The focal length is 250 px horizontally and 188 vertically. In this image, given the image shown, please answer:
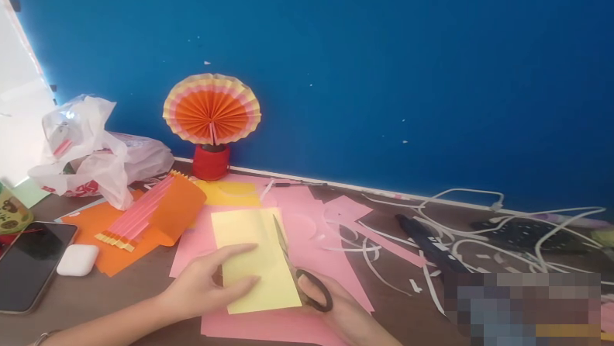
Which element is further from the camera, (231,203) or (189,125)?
(231,203)

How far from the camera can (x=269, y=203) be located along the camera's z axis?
465 millimetres

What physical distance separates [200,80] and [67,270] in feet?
1.230

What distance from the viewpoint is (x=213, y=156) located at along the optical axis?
43.7cm

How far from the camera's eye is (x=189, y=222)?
1.123ft

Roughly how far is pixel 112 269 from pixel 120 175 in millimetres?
176

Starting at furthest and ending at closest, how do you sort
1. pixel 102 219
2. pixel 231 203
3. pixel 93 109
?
pixel 231 203
pixel 102 219
pixel 93 109

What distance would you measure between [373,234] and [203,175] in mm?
328

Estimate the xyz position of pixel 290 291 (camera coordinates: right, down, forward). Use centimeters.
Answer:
(-1.2, 16.7, 26.4)

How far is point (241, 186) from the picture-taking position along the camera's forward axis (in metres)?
0.479

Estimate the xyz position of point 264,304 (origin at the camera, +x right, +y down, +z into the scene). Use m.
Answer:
(-0.036, 0.178, 0.241)

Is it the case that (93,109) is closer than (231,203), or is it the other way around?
(93,109)

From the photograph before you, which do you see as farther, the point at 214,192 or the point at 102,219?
the point at 214,192

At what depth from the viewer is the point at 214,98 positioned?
0.344 metres

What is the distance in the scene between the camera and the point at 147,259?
28.0 cm

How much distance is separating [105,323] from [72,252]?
141 millimetres

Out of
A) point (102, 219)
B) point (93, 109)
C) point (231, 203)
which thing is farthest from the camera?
point (231, 203)

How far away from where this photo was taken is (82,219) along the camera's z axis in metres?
0.286

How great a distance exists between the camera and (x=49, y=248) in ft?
0.953

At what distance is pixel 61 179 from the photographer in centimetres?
25.0

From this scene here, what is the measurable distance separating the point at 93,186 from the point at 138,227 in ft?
0.441

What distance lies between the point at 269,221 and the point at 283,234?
2.6 centimetres

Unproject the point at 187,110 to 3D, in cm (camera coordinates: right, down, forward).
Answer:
(-16.5, -12.6, 34.4)
